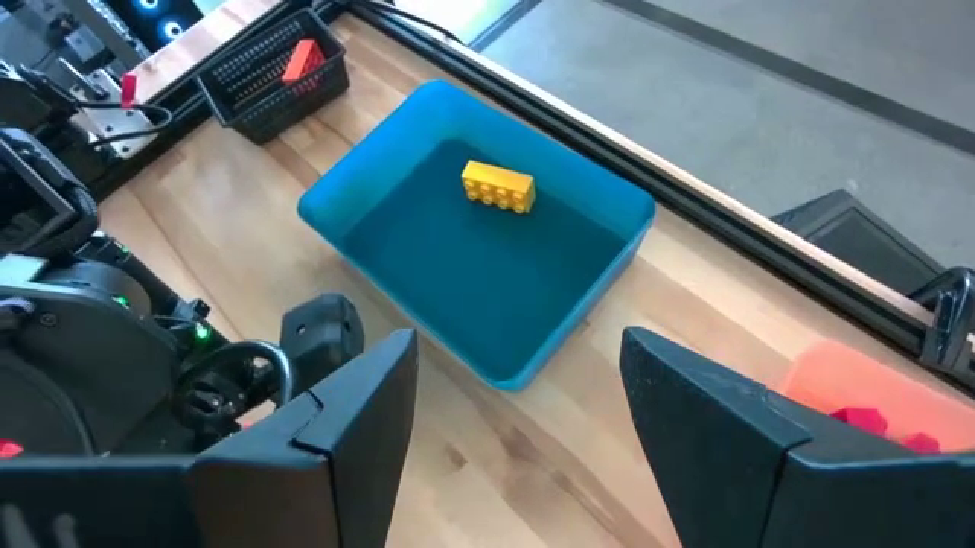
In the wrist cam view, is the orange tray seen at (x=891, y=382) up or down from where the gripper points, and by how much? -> 0.112 m down
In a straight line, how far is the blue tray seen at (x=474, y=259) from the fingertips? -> 0.345 m
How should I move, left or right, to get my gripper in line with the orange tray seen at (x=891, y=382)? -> right
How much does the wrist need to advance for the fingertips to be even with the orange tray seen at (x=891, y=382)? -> 0.162 m
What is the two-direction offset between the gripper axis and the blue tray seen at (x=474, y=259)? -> 0.021 m left; 0.091 m down
